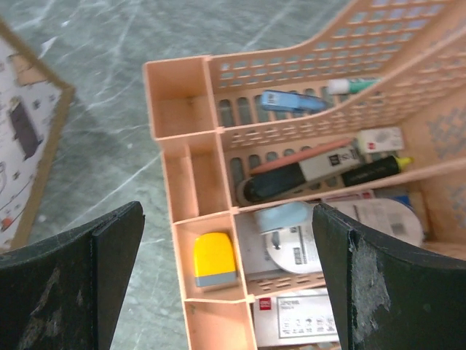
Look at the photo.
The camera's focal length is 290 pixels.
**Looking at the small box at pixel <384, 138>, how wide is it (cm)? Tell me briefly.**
3.1cm, roughly.

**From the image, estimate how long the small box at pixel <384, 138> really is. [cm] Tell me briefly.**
I make the small box at pixel <384, 138> about 5.8cm.

